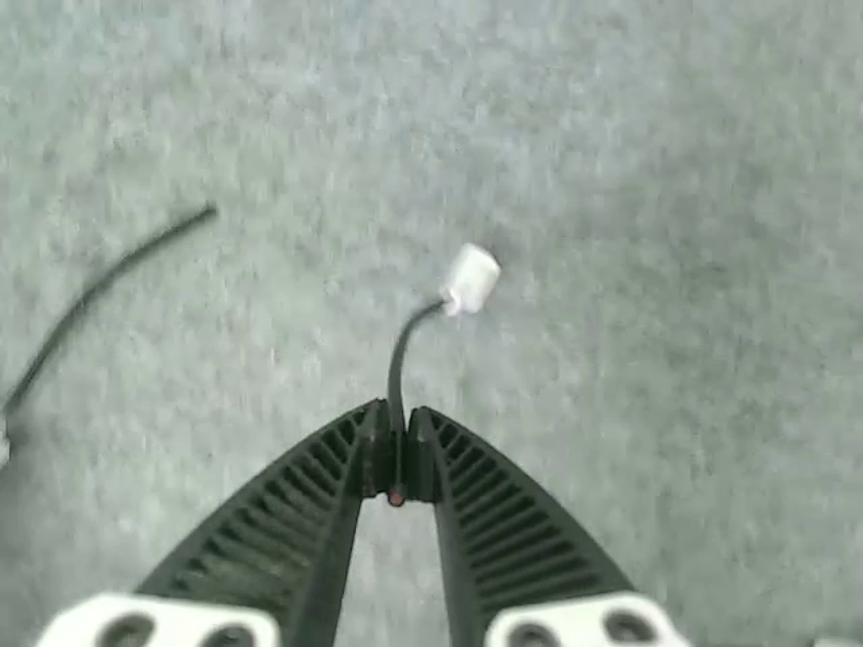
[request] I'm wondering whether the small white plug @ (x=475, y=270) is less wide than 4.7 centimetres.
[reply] Yes
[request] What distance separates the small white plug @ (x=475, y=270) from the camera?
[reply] 27.9 centimetres
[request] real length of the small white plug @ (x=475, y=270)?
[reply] 3.2 centimetres
